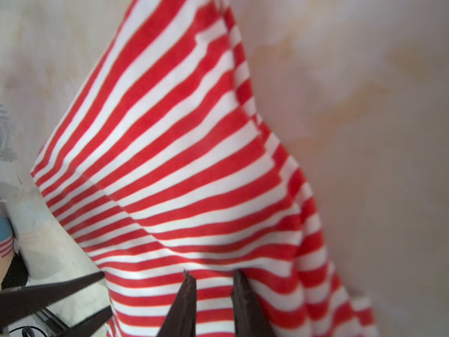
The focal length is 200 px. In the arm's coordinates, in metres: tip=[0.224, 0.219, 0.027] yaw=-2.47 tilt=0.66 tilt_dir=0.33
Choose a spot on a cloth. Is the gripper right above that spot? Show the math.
Cloth: at (171, 183)
Where the gripper would land: (220, 276)
Error right in the picture ~ -0.027 m
Error up in the picture ~ 0.042 m
Picture right, in the arm's axes = (cos(yaw), sin(yaw)) = (cos(-2.47), sin(-2.47)) = (-0.783, -0.622)
Picture up, in the arm's axes = (-sin(yaw), cos(yaw)) = (0.622, -0.783)
Move = error right * picture right + error up * picture up = -0.027 * (-0.783, -0.622) + 0.042 * (0.622, -0.783) = (0.047, -0.016) m
New position = tip + move = (0.224, 0.219) + (0.047, -0.016) = (0.271, 0.203) m
Length of the move = sqrt(0.047**2 + (-0.016)**2) = 0.050 m
Lined up (within 0.02 m)? 0.050 >= 0.02, so no
